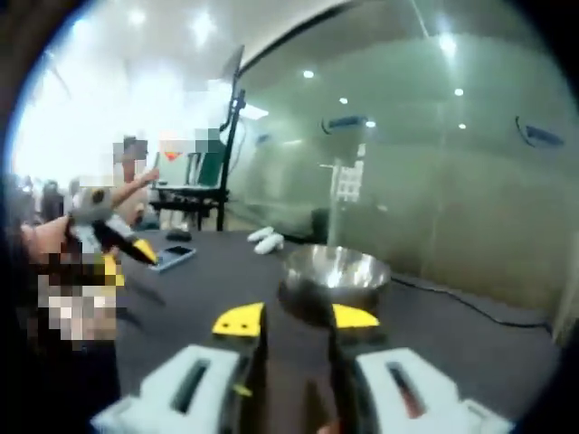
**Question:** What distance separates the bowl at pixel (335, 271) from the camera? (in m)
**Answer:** Maybe 0.381 meters.

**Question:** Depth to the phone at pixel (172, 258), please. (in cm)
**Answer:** Looks like 39.3 centimeters.

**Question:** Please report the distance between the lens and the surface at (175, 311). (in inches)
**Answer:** The surface at (175, 311) sits about 8.9 inches away.

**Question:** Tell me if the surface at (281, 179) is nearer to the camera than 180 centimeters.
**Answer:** Yes.

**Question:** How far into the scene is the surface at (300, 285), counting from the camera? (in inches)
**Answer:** About 10.2 inches.

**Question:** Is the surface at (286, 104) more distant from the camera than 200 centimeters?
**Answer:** No.

